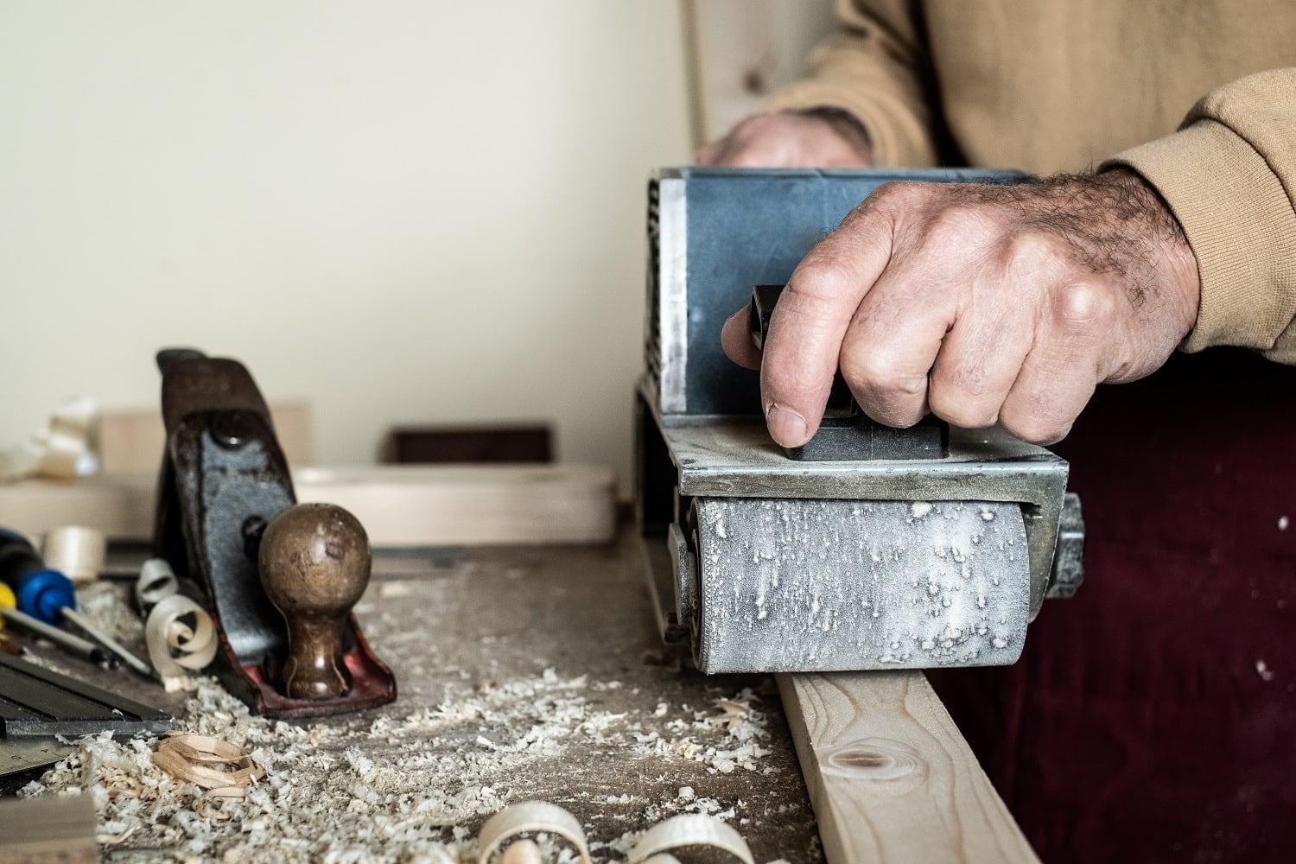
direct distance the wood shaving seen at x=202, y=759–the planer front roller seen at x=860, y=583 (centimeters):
18.9
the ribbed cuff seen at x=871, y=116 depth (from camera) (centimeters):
73.3
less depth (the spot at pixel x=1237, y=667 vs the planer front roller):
planer front roller
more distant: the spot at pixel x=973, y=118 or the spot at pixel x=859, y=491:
spot at pixel x=973, y=118
